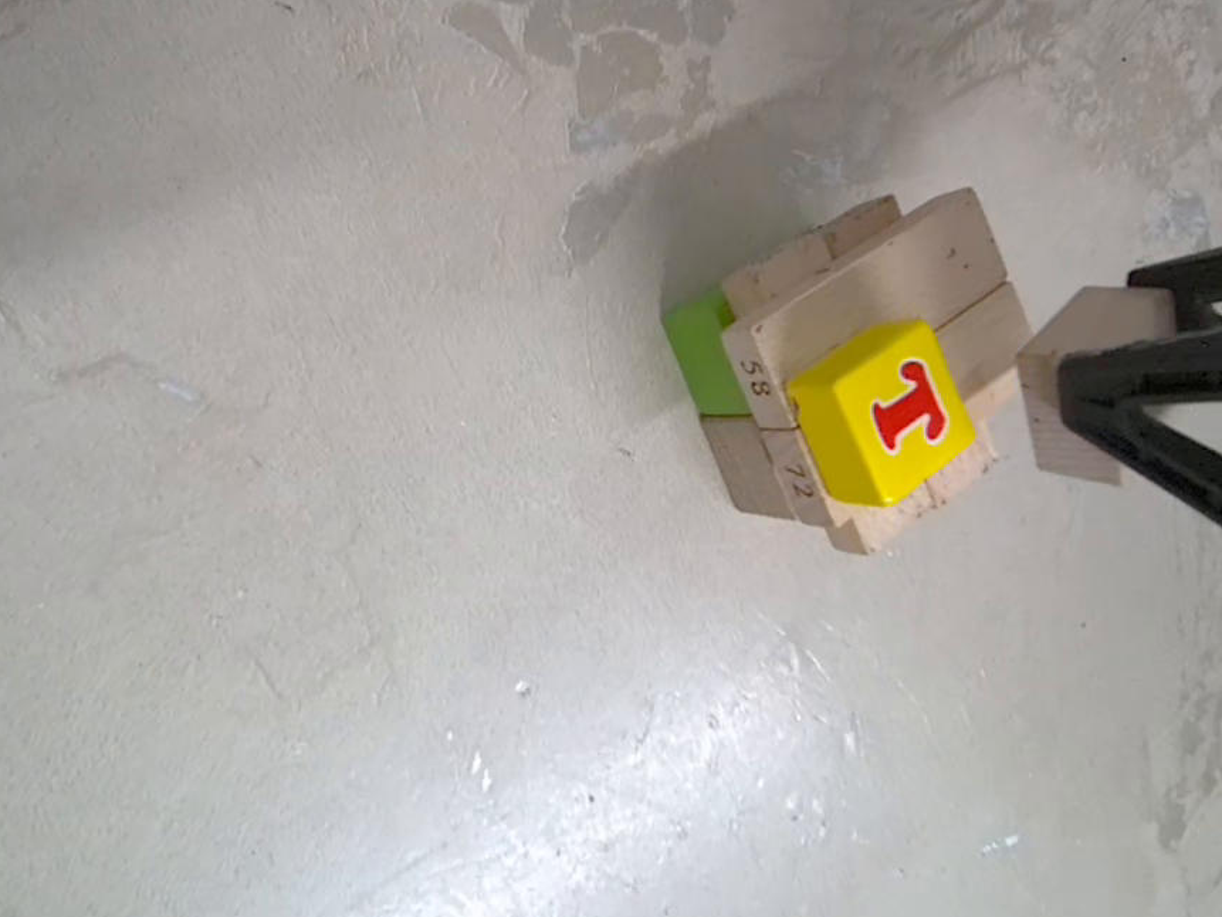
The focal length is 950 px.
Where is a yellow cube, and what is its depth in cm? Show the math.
Position in the image: (879, 406)
Endpoints: (808, 446), (955, 387)
Apparent size = √((955 - 808)² + (446 - 387)²) = 158 px
Physical size ≈ 3.5 cm
Distance from the camera = focal length × physical size / apparent size = 950 × 3.5 / 158 = 21.0 cm
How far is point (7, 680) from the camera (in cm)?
21.3
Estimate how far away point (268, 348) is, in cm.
23.5
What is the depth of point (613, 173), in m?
0.269
